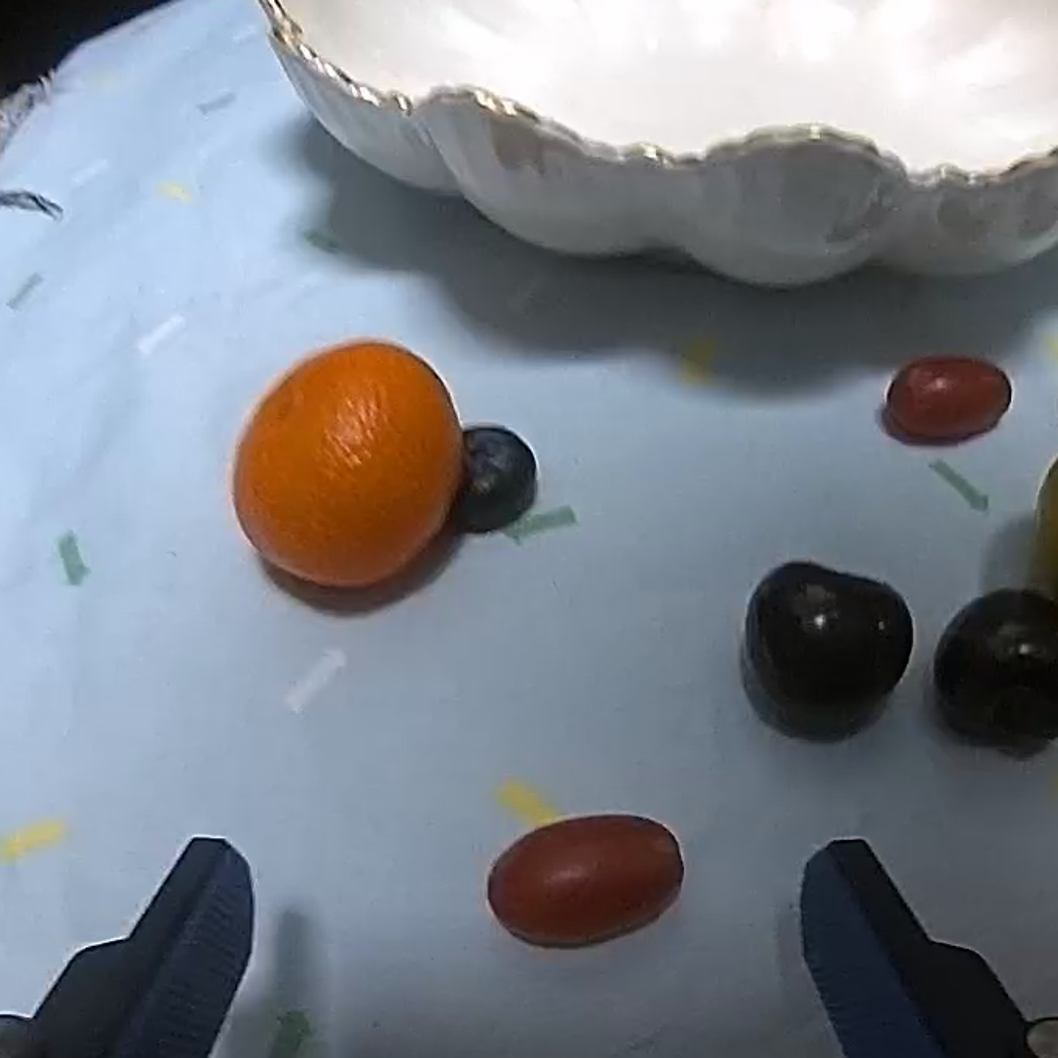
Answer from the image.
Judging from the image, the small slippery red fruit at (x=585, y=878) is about 3.0 cm long.
